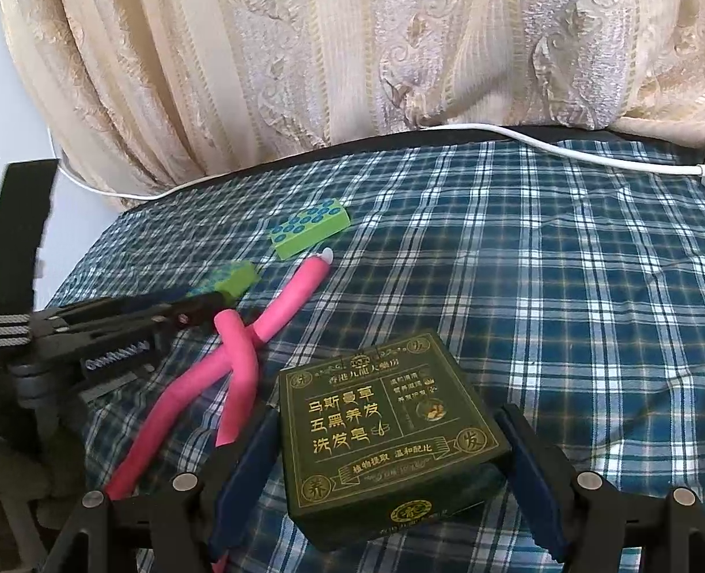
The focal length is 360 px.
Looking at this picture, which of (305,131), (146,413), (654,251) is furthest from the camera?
(305,131)

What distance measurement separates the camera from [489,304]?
17.3 centimetres

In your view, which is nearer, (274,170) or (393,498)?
(393,498)

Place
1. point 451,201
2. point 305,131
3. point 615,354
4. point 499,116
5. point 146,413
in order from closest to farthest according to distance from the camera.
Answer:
point 615,354 → point 146,413 → point 451,201 → point 499,116 → point 305,131

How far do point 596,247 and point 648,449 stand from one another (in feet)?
0.414

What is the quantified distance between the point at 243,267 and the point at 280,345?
6.9cm

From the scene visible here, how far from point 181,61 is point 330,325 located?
1.397 feet

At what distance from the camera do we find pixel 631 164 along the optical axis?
20.9cm

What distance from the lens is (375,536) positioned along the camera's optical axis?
9.3 cm

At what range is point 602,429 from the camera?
107 mm

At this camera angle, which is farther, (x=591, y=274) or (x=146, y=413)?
(x=146, y=413)

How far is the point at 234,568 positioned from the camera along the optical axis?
11.2 cm

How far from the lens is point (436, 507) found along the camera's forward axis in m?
0.090

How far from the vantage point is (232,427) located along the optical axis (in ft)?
0.505

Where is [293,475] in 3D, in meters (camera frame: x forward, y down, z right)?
(0.090, 0.054, -0.018)

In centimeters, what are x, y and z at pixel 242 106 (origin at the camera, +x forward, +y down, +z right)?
(40.3, -23.4, -14.6)

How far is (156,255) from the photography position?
380mm

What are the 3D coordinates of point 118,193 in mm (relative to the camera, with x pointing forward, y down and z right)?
(580, -192, -471)

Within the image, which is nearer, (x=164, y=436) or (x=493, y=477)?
(x=493, y=477)

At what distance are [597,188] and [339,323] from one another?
0.214m

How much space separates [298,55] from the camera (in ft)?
1.112

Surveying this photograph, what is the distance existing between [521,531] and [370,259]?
181 millimetres

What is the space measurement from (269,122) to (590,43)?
1.229 feet
